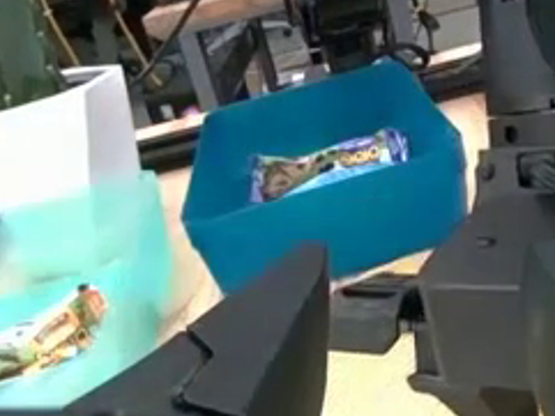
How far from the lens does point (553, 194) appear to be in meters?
0.20

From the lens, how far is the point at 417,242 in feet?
1.56

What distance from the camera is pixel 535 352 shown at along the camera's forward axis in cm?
9.6

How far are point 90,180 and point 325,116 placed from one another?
8.43 inches

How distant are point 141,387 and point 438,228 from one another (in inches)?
16.59

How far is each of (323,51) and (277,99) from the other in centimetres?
8.5

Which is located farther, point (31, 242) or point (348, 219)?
point (31, 242)

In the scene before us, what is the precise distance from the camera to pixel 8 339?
464 millimetres

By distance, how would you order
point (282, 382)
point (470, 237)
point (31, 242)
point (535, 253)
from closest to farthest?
point (282, 382), point (535, 253), point (470, 237), point (31, 242)

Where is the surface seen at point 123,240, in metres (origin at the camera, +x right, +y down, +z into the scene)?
(-0.119, 0.024, 0.607)

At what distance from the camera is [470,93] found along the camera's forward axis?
0.73 m

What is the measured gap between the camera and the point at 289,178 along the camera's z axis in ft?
2.04

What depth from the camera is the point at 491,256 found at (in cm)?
18.6

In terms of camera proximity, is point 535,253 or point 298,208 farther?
point 298,208

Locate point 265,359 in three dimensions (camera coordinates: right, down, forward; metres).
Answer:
(-0.001, 0.014, 0.071)

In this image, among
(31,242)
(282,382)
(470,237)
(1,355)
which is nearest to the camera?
(282,382)

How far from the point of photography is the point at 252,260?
1.549 ft

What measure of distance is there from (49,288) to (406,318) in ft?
1.33

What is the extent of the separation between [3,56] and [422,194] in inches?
13.14

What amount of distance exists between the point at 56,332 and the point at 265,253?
12.9 cm

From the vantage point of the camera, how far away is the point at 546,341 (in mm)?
92

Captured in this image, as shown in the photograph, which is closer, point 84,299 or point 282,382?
point 282,382

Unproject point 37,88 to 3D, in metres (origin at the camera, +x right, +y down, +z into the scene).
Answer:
(-0.184, -0.094, 0.596)
